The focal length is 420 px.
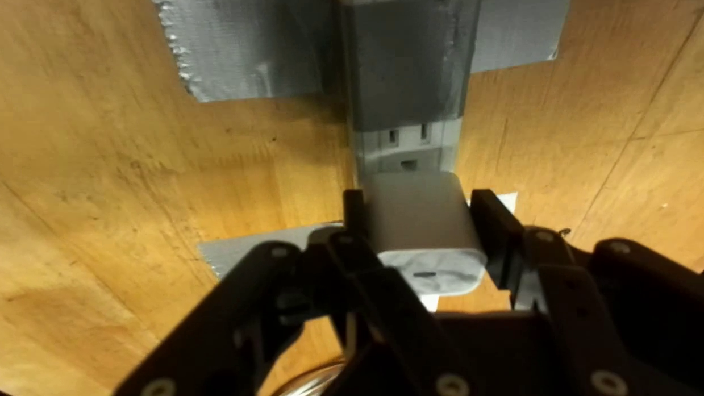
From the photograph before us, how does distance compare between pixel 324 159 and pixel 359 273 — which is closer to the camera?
pixel 359 273

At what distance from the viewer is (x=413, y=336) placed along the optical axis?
0.08 meters

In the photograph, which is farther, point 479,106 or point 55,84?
point 479,106

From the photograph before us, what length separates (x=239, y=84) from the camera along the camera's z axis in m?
0.17

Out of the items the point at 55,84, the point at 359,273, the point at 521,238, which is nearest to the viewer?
the point at 359,273

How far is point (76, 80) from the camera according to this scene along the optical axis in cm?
15.6

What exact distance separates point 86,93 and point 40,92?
0.02 meters

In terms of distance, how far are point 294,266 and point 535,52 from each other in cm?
13.7

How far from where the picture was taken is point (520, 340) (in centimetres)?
8.7

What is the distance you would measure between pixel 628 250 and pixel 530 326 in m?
0.05

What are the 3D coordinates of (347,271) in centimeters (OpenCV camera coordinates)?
(-0.1, 1.8, 10.3)

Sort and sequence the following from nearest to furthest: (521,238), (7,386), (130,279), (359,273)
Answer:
1. (359,273)
2. (521,238)
3. (130,279)
4. (7,386)

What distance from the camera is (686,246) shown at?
320mm

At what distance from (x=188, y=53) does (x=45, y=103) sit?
61 mm

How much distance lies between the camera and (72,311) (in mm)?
269

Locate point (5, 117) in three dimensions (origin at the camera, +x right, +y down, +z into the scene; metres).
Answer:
(-0.136, -0.031, 0.163)

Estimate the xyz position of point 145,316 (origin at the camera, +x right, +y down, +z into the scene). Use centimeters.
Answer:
(-14.2, 8.2, 28.7)

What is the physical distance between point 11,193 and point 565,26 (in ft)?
0.83

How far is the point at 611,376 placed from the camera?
68 millimetres

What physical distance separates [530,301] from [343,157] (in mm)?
122

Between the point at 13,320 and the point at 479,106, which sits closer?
the point at 479,106

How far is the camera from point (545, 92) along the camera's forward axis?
0.19 meters

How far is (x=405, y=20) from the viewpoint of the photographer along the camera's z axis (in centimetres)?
12.8
